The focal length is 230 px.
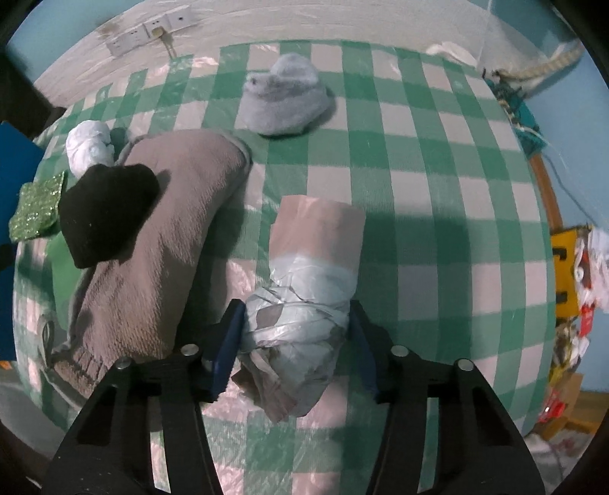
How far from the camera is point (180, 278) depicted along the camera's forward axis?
4.41 inches

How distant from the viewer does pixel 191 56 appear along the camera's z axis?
0.558 ft

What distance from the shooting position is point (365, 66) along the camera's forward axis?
0.170 m

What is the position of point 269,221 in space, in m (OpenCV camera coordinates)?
(-0.016, -0.017, 0.154)

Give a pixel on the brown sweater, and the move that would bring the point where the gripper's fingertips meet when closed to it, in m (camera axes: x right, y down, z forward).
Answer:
(160, 244), offset (-0.070, -0.038, -0.023)

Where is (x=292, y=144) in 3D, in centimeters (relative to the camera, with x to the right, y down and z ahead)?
(-0.1, -7.6, 16.5)

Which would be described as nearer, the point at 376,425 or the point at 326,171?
the point at 376,425

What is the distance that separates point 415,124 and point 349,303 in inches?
6.38

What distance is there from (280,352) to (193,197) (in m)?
0.094

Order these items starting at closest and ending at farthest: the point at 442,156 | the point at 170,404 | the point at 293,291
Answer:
the point at 170,404 → the point at 293,291 → the point at 442,156

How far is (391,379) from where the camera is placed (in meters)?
0.065

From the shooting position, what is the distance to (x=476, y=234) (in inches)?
5.47

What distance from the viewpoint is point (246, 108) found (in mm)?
145

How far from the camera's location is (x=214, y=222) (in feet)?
0.507

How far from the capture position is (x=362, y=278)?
142 millimetres

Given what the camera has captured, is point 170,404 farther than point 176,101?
No

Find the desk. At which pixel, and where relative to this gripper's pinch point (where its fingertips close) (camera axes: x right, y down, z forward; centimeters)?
[438,190], offset (10.7, -7.9, 2.1)

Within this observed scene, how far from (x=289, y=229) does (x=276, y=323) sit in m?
0.049

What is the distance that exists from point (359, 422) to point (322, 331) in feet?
0.271
